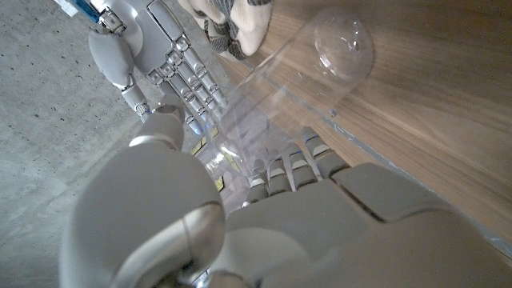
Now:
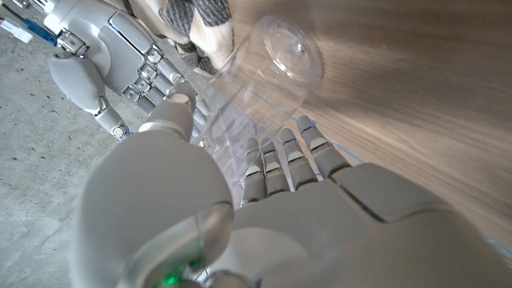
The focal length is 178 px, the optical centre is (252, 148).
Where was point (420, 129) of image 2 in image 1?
[445, 113]
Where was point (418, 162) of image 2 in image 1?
[436, 151]
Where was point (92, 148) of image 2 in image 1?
[108, 118]
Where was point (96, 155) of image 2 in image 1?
[111, 126]
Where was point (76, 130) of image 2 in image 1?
[96, 98]
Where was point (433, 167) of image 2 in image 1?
[450, 156]
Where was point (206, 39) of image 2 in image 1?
[245, 18]
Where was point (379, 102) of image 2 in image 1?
[408, 86]
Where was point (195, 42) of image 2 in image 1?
[234, 21]
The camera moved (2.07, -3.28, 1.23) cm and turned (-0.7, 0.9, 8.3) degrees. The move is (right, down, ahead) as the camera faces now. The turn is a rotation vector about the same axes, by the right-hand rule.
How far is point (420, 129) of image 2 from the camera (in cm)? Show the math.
Match in image 1: (445, 113)
Lens distortion: small
With the camera's turn undone = (445, 113) rotated by (0.7, -0.9, -8.3) degrees = (433, 84)
Disparity in y = 84 - 129 = -45 px
Pixels from centre = 84 - 148 = -64 px
Depth = (focal length * move down - pixels from centre * move ahead) / disparity = (178 * (-3.28) - (-64) * 1.23) / (-45) = (-583.84 - (-78.72)) / (-45) = -505.12 / (-45) = 11.2 cm
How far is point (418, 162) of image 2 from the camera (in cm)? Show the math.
Match in image 1: (436, 151)
Lens distortion: small
With the camera's turn undone = (436, 151) rotated by (0.7, -0.9, -8.3) degrees = (429, 123)
Disparity in y = 123 - 162 = -39 px
Pixels from centre = 123 - 148 = -25 px
Depth = (focal length * move down - pixels from centre * move ahead) / disparity = (178 * (-3.28) - (-25) * 1.23) / (-39) = (-583.84 - (-30.75)) / (-39) = -553.09 / (-39) = 14.2 cm
